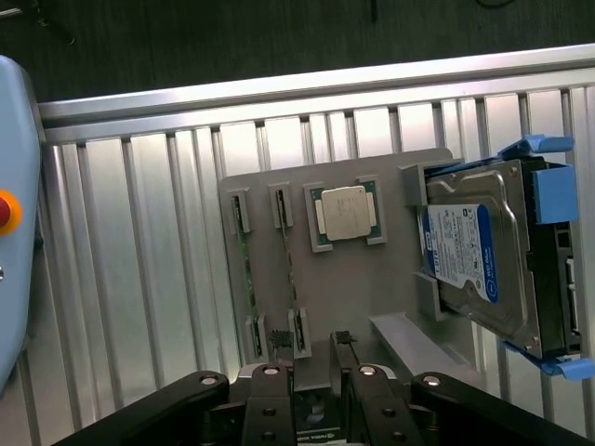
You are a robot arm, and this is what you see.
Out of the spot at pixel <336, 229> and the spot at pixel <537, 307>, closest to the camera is the spot at pixel <537, 307>.
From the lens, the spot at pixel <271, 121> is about 12.8 inches away.
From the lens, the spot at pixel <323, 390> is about 11.8 inches away.
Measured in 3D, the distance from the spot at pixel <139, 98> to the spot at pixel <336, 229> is 8.2 inches.
